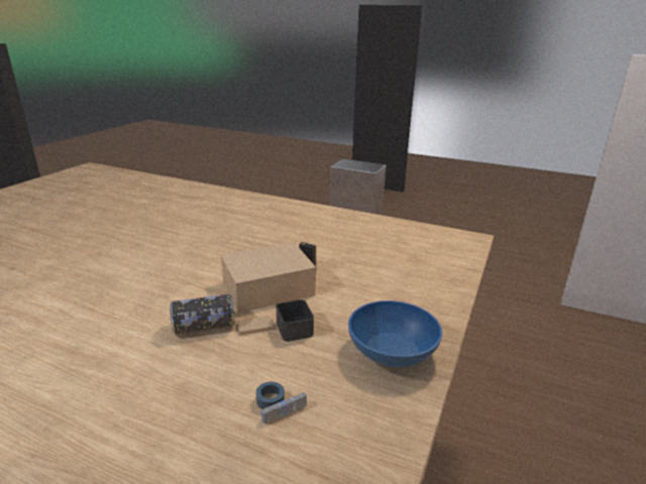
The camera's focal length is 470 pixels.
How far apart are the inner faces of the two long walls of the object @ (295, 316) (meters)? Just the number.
0.06
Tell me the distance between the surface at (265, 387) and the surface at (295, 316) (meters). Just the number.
0.22
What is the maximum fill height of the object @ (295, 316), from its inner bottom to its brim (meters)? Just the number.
0.04
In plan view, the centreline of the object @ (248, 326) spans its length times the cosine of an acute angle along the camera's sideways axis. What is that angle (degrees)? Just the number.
17
